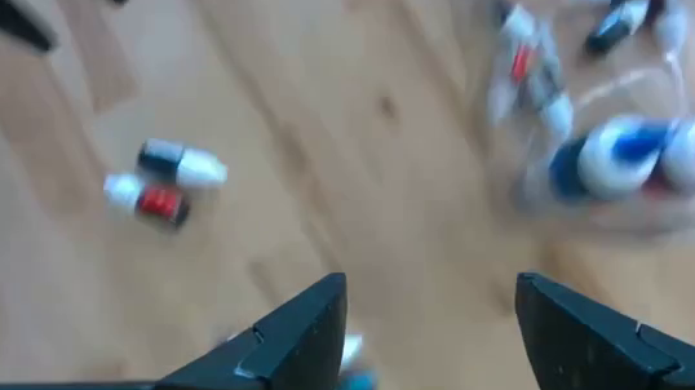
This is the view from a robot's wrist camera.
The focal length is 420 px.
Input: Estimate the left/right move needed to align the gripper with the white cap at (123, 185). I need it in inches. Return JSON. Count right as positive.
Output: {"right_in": -6.8}
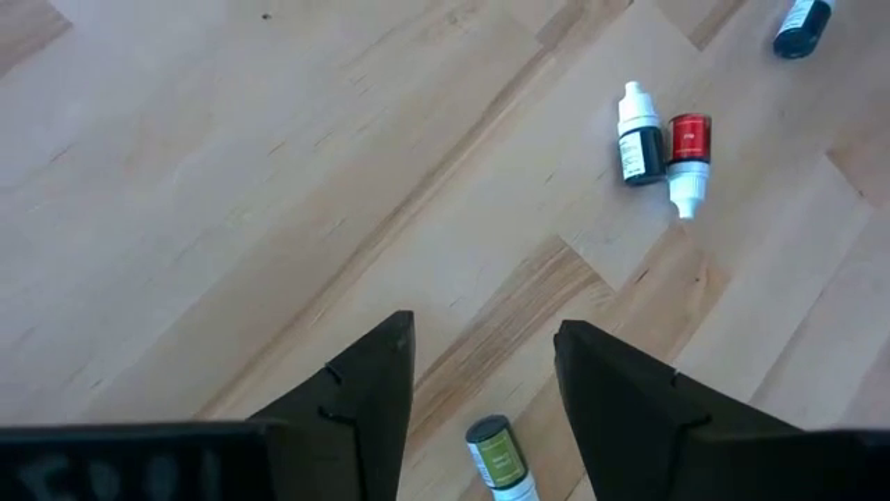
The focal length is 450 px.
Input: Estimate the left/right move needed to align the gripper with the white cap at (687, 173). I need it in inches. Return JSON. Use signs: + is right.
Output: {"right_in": 4.2}
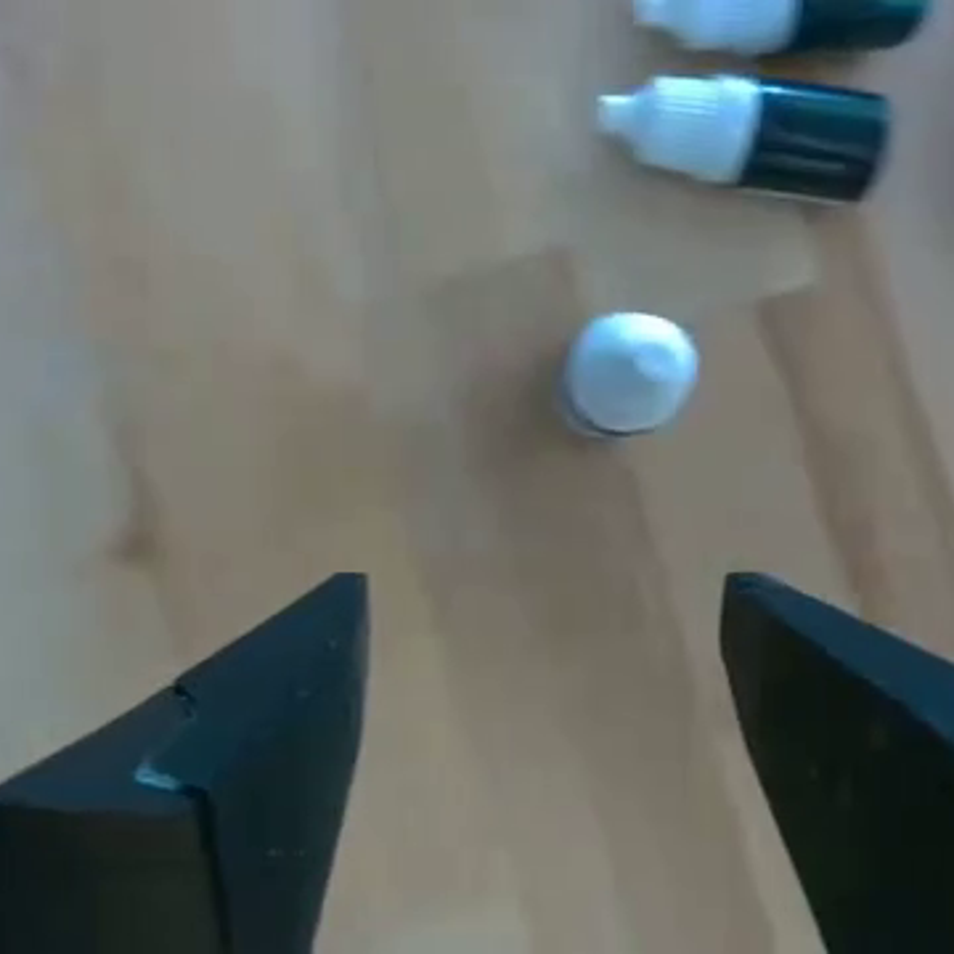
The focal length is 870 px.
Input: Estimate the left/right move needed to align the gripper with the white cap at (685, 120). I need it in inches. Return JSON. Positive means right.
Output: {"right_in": 0.9}
